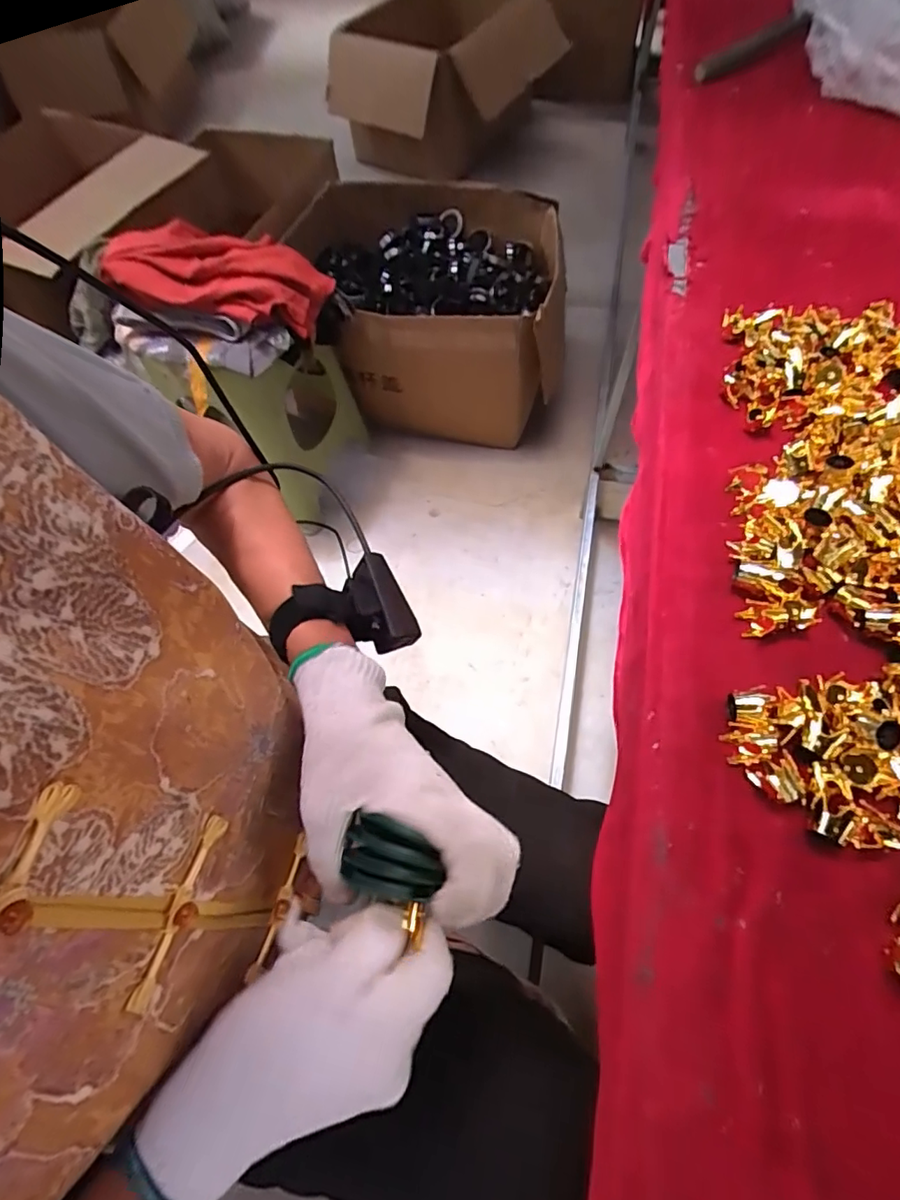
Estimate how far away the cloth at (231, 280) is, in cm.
95.4
